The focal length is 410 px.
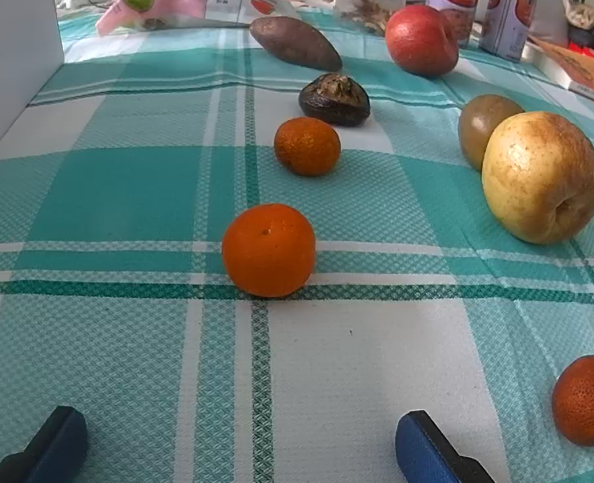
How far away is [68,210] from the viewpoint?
0.548 ft

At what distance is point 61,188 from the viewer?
17.8cm

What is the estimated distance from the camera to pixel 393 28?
320 millimetres

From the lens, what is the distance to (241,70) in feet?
0.978

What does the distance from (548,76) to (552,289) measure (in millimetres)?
484

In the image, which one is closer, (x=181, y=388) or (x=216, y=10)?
(x=181, y=388)

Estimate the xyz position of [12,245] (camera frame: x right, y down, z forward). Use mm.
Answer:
(-122, -2, 148)

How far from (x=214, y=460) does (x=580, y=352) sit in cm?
15.3

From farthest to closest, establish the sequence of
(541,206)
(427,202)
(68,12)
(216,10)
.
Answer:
(68,12) → (216,10) → (427,202) → (541,206)

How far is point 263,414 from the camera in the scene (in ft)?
0.372

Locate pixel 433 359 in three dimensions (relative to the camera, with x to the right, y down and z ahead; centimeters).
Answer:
(4.9, 3.9, 13.4)

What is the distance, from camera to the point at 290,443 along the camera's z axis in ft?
0.353

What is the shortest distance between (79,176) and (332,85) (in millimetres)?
149

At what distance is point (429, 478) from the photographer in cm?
8.6

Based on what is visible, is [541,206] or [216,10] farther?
[216,10]

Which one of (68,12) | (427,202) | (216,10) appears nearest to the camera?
(427,202)

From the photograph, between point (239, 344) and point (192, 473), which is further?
point (239, 344)

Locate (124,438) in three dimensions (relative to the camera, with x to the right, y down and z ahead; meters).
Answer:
(-0.049, 0.056, 0.101)

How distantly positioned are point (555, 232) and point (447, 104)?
0.159 m

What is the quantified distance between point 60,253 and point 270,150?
118 mm

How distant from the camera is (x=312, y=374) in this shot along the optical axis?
0.125 meters

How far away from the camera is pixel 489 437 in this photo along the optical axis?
0.113m
